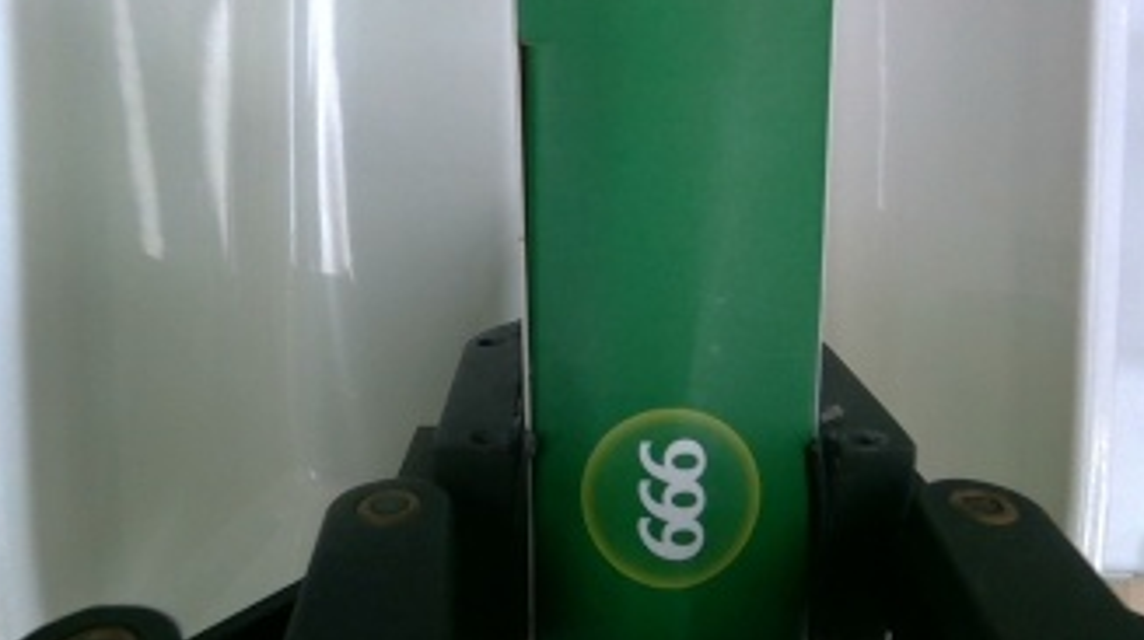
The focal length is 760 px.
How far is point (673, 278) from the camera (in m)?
0.072
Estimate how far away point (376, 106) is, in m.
0.232
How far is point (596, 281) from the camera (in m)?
0.072
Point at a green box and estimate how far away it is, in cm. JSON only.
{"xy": [676, 57], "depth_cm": 6.8}
